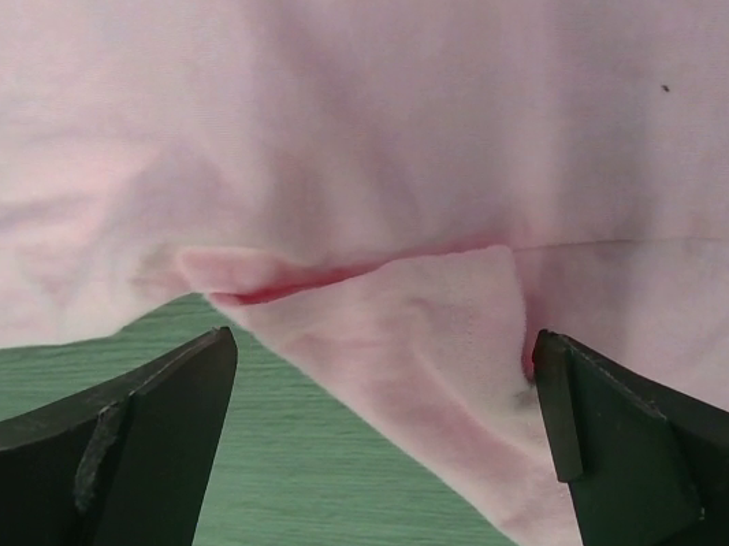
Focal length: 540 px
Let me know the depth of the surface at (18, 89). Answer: 7.8 inches.
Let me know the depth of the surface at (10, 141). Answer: 8.2 inches.
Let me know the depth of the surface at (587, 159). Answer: 5.7 inches.
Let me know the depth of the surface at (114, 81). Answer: 7.3 inches.
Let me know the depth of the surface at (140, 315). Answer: 7.8 inches.
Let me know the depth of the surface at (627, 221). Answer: 5.7 inches.
